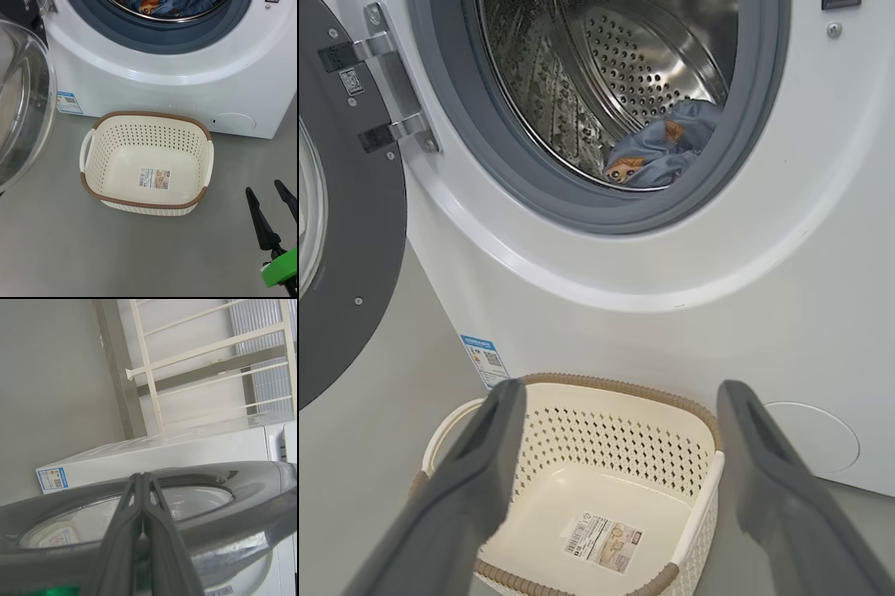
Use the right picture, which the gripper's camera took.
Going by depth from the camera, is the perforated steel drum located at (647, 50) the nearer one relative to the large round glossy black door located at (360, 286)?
no
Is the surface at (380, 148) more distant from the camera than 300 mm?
yes
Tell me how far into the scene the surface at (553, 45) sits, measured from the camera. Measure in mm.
691
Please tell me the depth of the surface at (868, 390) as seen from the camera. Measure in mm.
399
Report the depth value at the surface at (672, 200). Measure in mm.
409
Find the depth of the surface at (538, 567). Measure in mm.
493
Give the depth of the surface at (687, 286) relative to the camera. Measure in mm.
452
